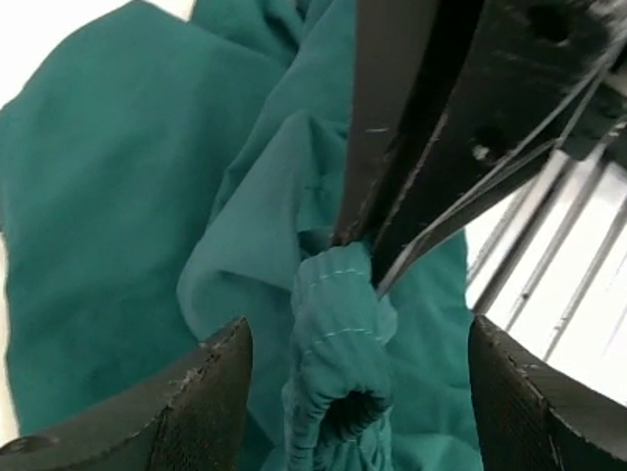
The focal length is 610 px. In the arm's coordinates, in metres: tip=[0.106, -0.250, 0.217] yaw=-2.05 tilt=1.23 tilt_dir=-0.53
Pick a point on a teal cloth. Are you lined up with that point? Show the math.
Teal cloth: at (167, 155)
Spot straight below the gripper: (358, 326)
Offset right in the picture ≈ -0.084 m
Offset up in the picture ≈ 0.134 m
Picture right, in the arm's axes = (cos(yaw), sin(yaw)) = (cos(-2.05), sin(-2.05)) = (-0.461, -0.887)
Picture up, in the arm's axes = (-sin(yaw), cos(yaw)) = (0.887, -0.461)
Move = offset right * picture right + offset up * picture up = -0.084 * (-0.461, -0.887) + 0.134 * (0.887, -0.461) = (0.158, 0.013) m
New position = tip + move = (0.106, -0.250) + (0.158, 0.013) = (0.264, -0.237) m
Distance to move = sqrt(0.158^2 + 0.013^2) = 0.159 m
Lined up (within 0.02 m)? 0.159 >= 0.02, so no
